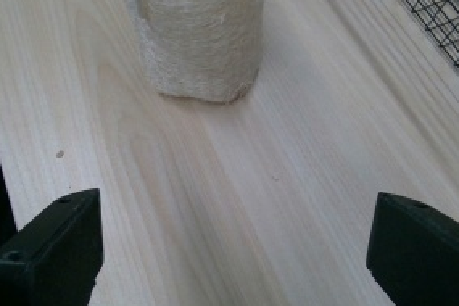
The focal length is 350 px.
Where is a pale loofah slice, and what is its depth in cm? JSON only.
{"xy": [197, 24], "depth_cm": 13.1}
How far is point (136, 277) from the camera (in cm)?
16.5
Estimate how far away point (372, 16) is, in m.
0.202
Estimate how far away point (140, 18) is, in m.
0.137
